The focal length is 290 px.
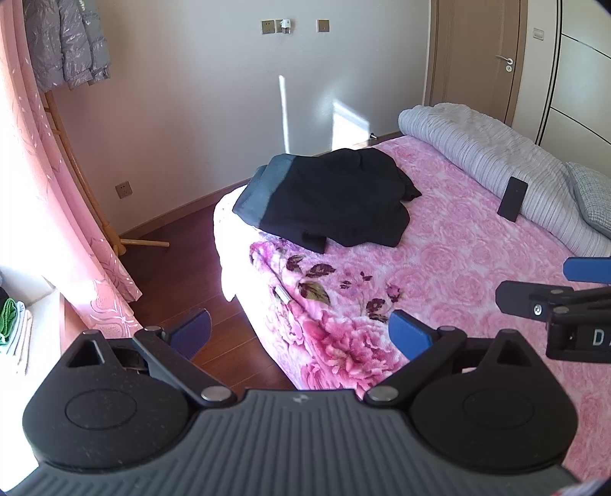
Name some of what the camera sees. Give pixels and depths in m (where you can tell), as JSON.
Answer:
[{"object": "crumpled black garment", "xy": [336, 198], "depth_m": 0.786}, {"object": "rolled grey striped quilt", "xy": [497, 157], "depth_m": 0.858}, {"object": "black phone", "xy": [513, 198], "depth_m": 0.776}, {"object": "pink floral bed", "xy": [458, 267], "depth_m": 0.651}, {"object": "pink curtain", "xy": [42, 191]}]

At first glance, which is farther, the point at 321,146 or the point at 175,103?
the point at 321,146

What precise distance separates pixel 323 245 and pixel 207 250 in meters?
0.962

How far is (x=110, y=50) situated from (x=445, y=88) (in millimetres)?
2787

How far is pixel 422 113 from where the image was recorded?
3.711 feet

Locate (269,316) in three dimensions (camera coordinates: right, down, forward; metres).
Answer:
(-0.075, 0.196, 0.716)

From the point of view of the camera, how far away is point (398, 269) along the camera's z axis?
25.64 inches

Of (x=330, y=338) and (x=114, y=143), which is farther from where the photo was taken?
(x=114, y=143)

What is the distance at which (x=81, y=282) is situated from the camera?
0.676 metres

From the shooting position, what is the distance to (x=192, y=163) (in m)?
1.577

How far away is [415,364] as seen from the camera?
72mm

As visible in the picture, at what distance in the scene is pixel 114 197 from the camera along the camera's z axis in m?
1.375

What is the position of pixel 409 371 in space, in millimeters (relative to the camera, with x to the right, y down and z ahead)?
(31, 37, 68)

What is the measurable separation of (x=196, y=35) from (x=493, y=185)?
5.205ft

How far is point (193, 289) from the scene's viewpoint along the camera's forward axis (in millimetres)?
1302

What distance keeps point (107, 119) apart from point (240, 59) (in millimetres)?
823

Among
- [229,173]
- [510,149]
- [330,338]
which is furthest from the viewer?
[229,173]

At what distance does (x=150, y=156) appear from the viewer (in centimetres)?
139.3
